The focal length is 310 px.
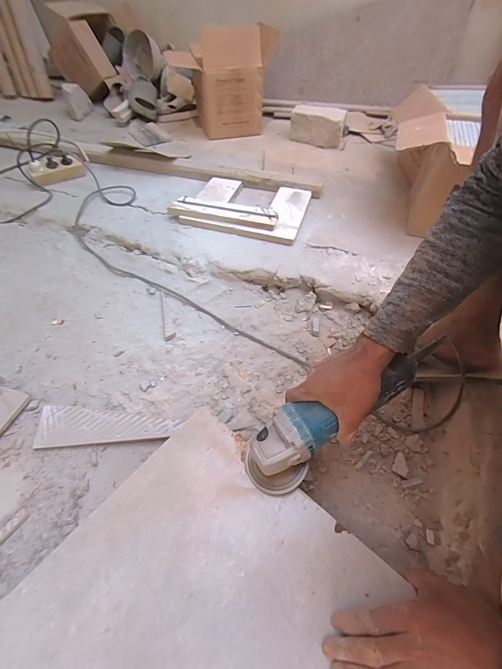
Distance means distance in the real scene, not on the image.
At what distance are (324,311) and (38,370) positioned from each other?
633 millimetres

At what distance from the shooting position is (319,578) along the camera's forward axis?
0.361m

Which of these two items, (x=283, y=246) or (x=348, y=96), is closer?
(x=283, y=246)

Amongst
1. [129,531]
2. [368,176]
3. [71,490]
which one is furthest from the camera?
[368,176]

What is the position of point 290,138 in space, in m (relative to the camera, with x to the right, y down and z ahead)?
(0.162, -0.797, 1.249)

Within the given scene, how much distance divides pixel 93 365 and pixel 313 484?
483 millimetres

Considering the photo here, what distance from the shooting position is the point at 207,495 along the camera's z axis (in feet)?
1.367

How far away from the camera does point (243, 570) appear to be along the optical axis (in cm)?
36.8

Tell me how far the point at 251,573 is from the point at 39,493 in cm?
37.0

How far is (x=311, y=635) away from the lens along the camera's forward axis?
33.0cm

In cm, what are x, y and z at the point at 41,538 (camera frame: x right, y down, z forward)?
(-31.4, 30.6, 46.1)

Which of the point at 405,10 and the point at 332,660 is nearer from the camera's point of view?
the point at 332,660

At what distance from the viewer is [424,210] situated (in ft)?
2.438

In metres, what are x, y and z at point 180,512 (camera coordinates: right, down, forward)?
(-0.093, 0.235, 0.404)

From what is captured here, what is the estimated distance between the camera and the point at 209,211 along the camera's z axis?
81.9 cm

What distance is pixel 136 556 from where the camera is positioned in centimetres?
37.6

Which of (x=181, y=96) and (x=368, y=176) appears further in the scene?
(x=181, y=96)

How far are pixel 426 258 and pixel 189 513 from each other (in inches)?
16.95

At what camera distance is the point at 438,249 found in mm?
340

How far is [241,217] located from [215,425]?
0.555 meters

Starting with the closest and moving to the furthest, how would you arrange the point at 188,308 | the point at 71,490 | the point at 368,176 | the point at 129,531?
1. the point at 129,531
2. the point at 71,490
3. the point at 188,308
4. the point at 368,176

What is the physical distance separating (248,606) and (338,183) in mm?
1086

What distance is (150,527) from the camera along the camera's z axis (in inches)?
15.49
